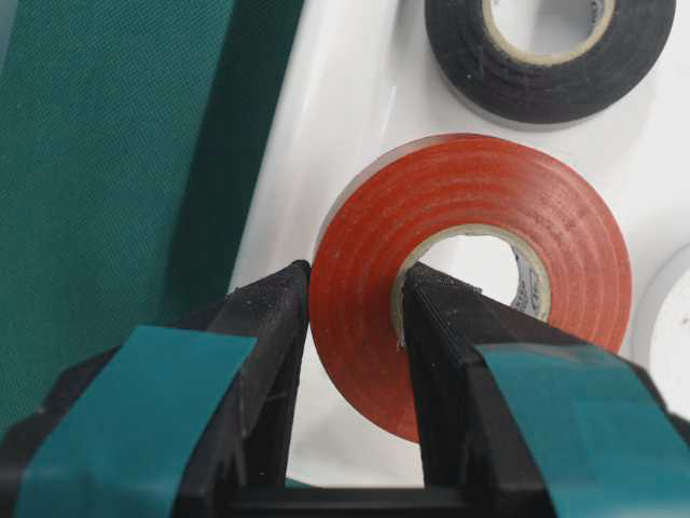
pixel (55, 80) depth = 9.0 in.
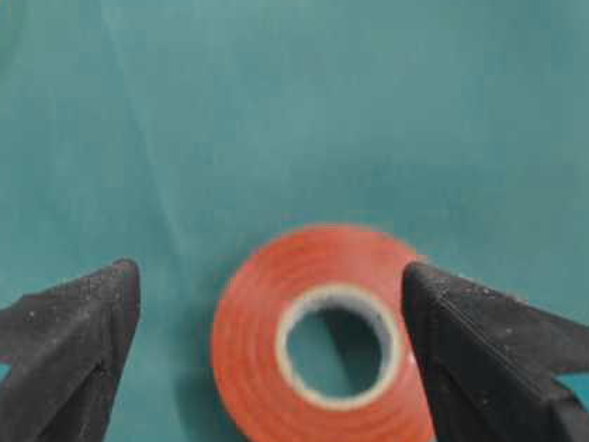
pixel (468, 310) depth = 4.7 in.
